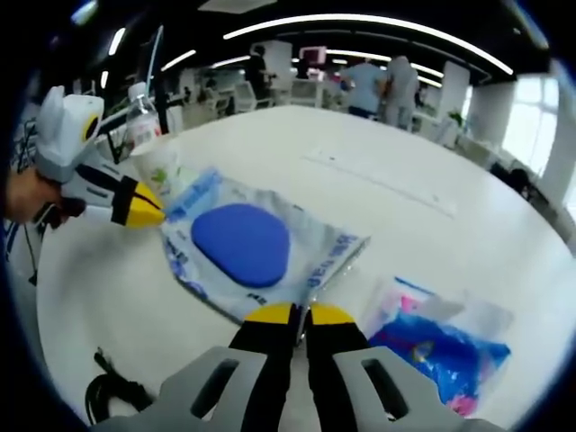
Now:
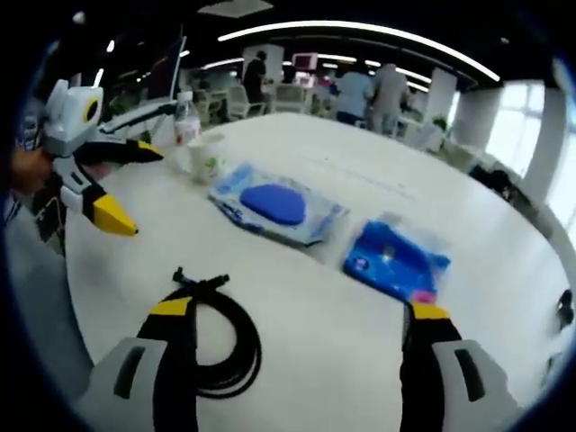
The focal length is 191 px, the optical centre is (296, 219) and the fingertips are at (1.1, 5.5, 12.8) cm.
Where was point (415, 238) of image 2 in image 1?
[465, 321]
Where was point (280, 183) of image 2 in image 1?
[255, 201]
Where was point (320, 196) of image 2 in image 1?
[318, 221]
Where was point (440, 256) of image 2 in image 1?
[498, 345]
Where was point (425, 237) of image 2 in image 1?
[479, 315]
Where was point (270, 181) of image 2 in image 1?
[241, 198]
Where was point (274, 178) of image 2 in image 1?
[247, 193]
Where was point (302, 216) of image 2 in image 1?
[283, 267]
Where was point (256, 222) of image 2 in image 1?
[200, 283]
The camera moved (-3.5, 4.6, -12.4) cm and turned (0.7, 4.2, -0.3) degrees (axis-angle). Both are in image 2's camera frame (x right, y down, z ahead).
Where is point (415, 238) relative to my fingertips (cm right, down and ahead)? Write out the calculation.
In image 1: (465, 321)
Lens distortion: too large to triangulate
Depth by eye ≈ 20.6 cm
Right of the camera ≈ 14.9 cm
Down from the camera ≈ 2.3 cm
From the fingertips = (right, down, depth) − fingertips = (14.9, 2.3, 20.6) − (1.1, 5.5, 12.8) = (13.8, -3.2, 7.8) cm
Would closing now pinch that exact spot? no
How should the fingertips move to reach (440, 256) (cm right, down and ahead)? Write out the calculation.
In image 1: (498, 345)
Lens distortion: too large to triangulate
Depth by eye ≈ 18.8 cm
Right of the camera ≈ 18.2 cm
Down from the camera ≈ 4.8 cm
From the fingertips = (right, down, depth) − fingertips = (18.2, 4.8, 18.8) − (1.1, 5.5, 12.8) = (17.1, -0.7, 6.0) cm
Would closing now pinch that exact spot? no
